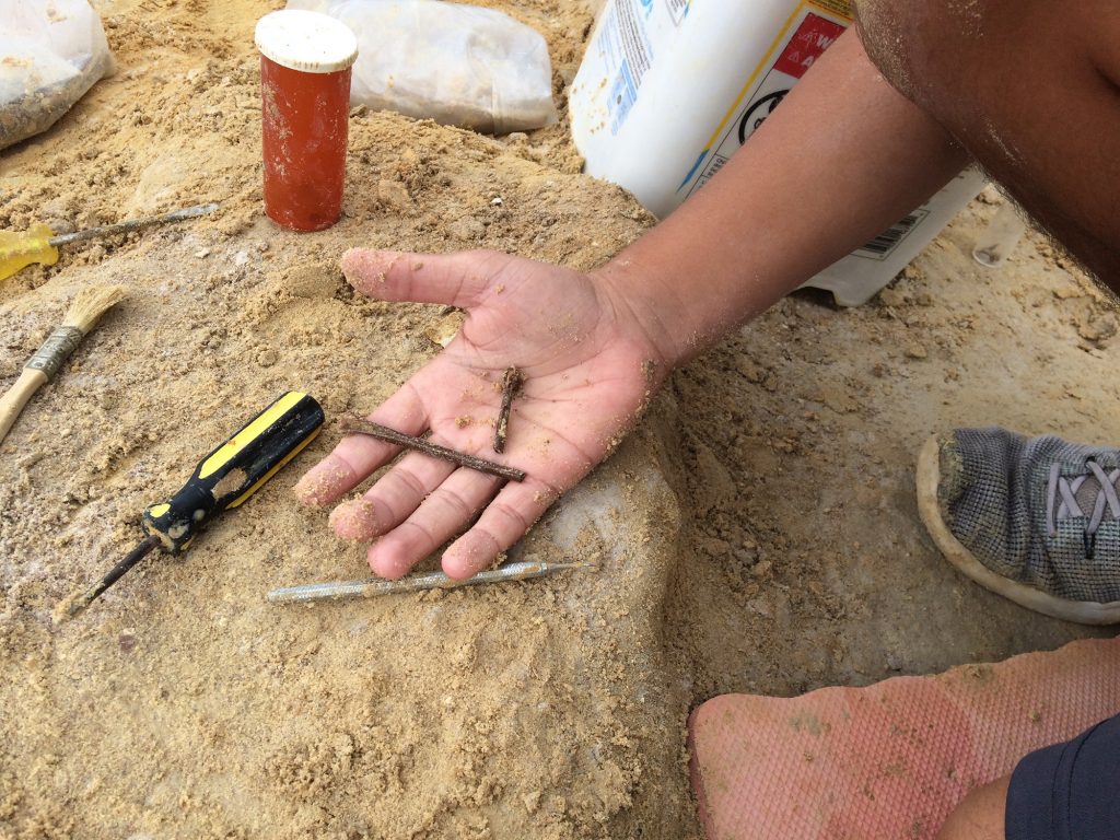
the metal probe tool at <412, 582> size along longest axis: 14.7cm
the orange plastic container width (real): 4.5cm
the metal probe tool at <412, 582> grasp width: 0.7cm
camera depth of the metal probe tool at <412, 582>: 50.3cm
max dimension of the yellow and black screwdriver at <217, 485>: 15.3cm
